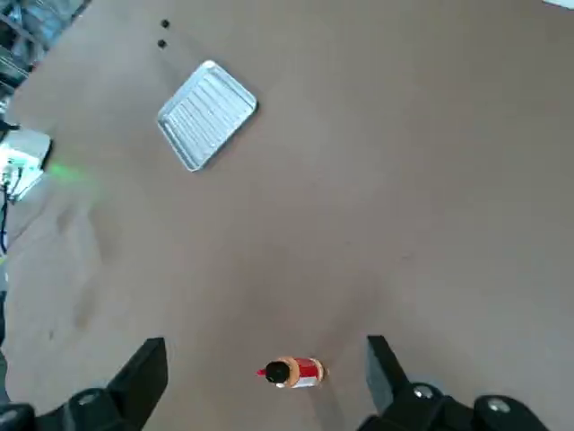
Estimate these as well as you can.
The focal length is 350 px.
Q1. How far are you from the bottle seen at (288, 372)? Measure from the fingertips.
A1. 25.0 cm

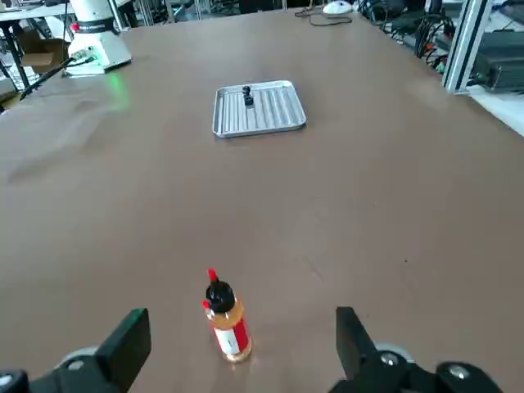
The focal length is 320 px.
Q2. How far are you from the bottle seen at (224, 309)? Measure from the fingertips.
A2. 11.3 cm

